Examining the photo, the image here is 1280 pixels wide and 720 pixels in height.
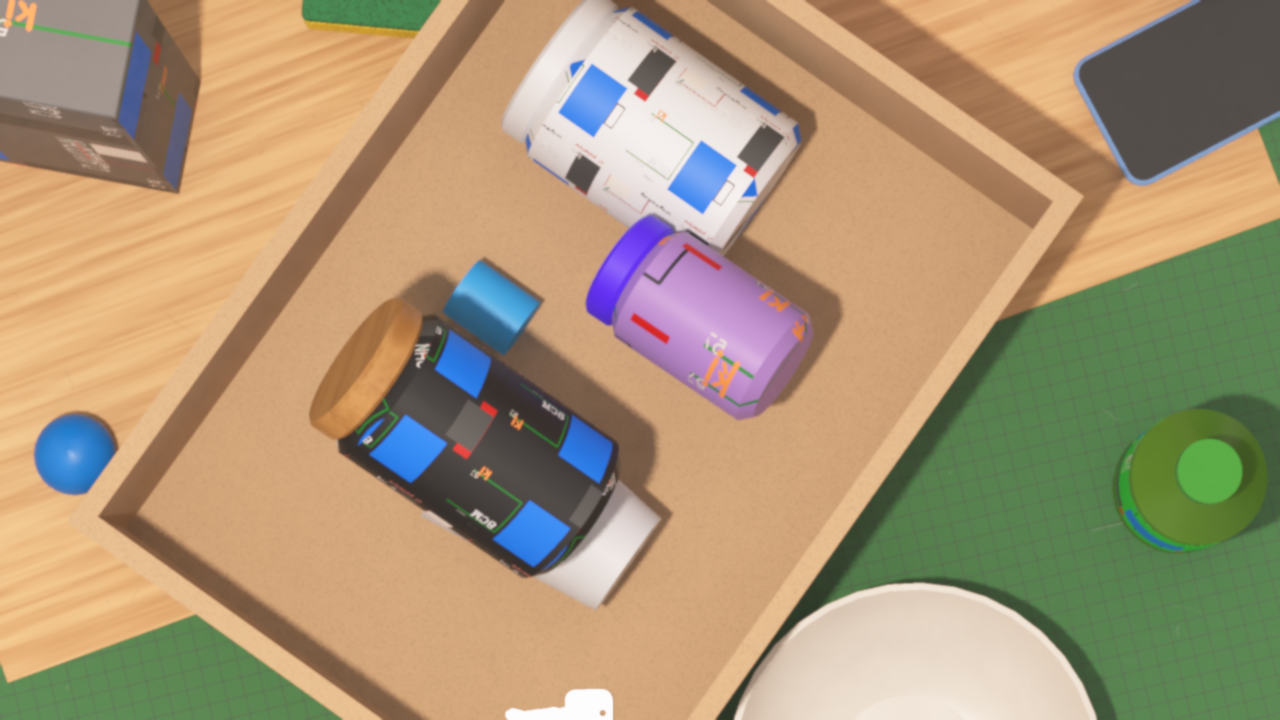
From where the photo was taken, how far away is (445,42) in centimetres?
225.1

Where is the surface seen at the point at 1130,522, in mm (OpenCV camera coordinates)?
(238, 79, 2299)

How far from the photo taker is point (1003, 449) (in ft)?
7.652

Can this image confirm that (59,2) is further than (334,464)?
No

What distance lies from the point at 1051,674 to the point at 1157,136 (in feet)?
0.897

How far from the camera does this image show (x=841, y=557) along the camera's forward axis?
91.65 inches

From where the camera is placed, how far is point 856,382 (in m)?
2.332

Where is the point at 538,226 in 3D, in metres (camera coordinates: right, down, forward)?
(-0.050, -0.066, 2.339)

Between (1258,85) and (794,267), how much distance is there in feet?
0.808

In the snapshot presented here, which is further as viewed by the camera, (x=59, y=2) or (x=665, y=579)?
(x=665, y=579)

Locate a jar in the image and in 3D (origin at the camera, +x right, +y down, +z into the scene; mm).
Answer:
(700, 317), at (28, -20, 2218)

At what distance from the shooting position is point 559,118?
2262mm

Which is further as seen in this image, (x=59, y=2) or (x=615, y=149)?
(x=615, y=149)

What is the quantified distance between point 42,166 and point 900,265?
426 millimetres

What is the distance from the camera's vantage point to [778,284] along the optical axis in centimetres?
233.6

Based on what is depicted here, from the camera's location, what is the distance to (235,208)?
2344 mm

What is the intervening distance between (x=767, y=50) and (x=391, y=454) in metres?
0.321

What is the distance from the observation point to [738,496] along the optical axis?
7.636ft
